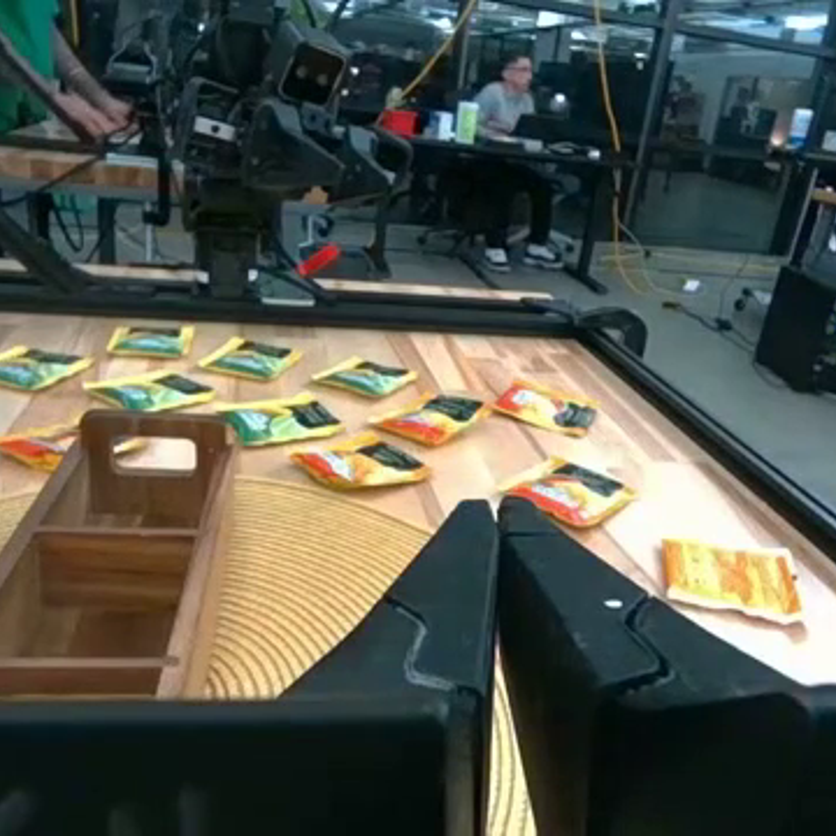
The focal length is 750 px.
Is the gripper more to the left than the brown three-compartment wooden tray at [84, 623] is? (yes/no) no
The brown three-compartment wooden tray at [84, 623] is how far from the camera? about 31.7 cm
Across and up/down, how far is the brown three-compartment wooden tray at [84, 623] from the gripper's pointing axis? left 15.9 cm, then down 13.6 cm
